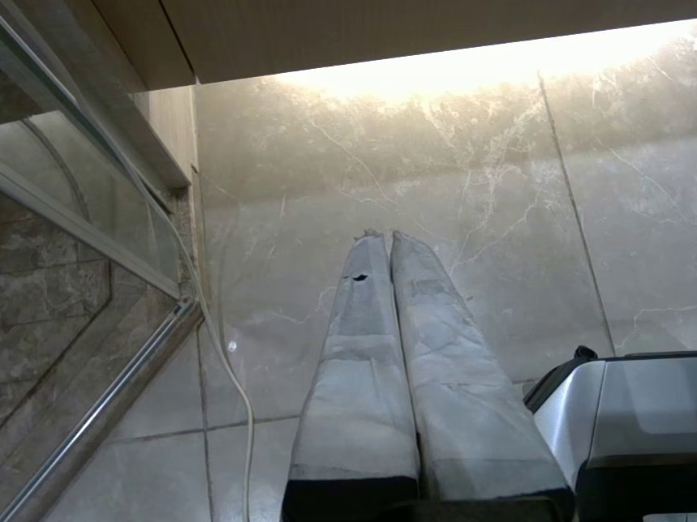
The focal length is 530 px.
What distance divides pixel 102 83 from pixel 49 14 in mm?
89

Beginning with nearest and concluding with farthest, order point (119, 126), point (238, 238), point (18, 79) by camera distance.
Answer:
point (18, 79)
point (119, 126)
point (238, 238)

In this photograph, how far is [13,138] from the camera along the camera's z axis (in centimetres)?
35.3

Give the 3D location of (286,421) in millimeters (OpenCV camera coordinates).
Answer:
(-82, 208, 672)

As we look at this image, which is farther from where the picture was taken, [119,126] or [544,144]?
[544,144]

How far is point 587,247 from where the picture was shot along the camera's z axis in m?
0.75

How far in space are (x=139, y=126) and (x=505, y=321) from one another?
20.40 inches

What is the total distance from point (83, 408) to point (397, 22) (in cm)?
57.5

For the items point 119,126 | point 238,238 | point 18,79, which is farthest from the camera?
point 238,238

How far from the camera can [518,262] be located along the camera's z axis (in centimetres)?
74.5

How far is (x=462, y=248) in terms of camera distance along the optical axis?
0.75 metres

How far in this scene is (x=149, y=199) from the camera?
2.046 feet

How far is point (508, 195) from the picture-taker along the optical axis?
2.529 ft

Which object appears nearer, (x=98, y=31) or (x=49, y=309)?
(x=98, y=31)

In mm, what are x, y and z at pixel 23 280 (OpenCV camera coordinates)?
(-427, 25, 677)

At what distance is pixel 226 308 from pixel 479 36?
1.498 ft

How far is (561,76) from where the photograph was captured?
82.4 cm

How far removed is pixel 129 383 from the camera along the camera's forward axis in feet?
2.11

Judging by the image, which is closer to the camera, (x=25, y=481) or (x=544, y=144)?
(x=25, y=481)

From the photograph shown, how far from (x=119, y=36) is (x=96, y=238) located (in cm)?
20.1

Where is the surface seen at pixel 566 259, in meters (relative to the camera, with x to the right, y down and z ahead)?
(0.306, -0.002, 0.748)

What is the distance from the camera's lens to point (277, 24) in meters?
0.52

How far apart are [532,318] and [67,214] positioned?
58.0 centimetres
